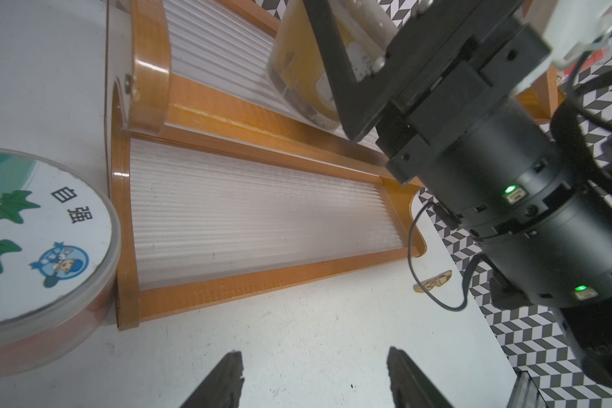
Camera frame vertical offset sign from the tool axis for the cartoon-decorated round tub lid = Up
the cartoon-decorated round tub lid sideways correction = Left: 12.2 cm
axial distance tip to the cartoon-decorated round tub lid = 3.0 cm
